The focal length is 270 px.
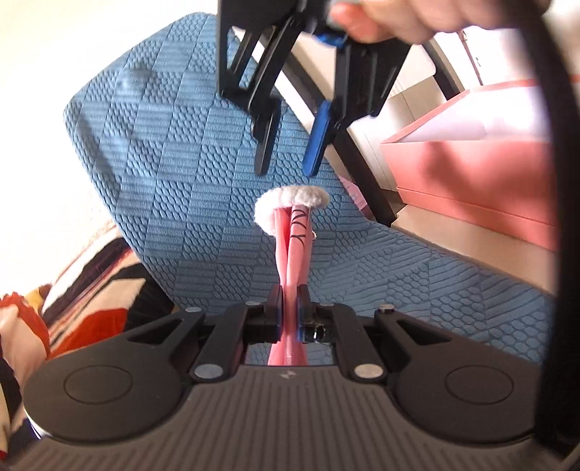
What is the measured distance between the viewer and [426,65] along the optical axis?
489mm

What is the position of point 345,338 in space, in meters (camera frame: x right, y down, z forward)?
(0.017, 0.031, 0.075)

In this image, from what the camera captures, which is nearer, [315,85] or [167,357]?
[167,357]

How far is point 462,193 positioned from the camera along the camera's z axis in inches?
13.10

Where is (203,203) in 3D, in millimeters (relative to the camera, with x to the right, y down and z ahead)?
(-144, -50, 448)

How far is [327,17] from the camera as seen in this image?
0.374 feet

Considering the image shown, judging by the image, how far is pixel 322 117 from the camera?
18.5cm

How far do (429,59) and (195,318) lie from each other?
2.319 ft

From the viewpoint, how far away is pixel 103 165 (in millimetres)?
402

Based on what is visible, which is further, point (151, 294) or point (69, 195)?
point (69, 195)

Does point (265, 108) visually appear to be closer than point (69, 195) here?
Yes

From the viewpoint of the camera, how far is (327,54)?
44.9cm

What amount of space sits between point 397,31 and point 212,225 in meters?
0.417

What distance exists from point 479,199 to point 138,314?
537 millimetres

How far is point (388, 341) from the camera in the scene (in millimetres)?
79

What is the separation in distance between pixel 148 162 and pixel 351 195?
378 mm

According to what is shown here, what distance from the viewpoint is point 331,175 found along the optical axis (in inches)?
19.16

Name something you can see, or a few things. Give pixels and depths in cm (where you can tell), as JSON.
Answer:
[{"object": "pink sock", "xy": [293, 250]}, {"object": "fluffy white cuff", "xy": [290, 205]}, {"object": "blue mat", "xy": [174, 174], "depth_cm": 43.1}]
